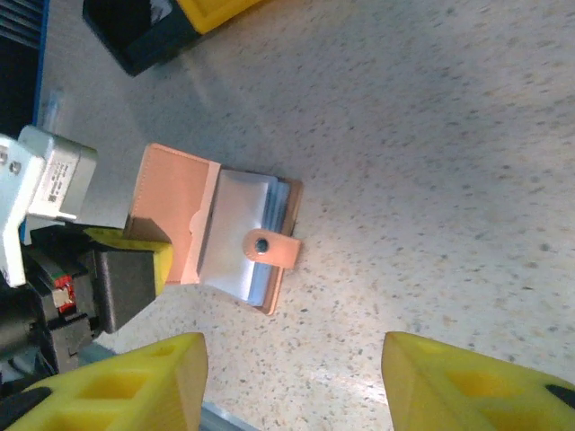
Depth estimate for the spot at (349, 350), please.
Approx. 8.9in.
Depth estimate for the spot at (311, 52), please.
Approx. 10.5in.
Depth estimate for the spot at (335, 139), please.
Approx. 9.7in.
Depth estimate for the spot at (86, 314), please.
Approx. 7.1in.
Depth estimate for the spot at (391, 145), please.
Approx. 8.7in.
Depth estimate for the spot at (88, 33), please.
Approx. 20.9in.
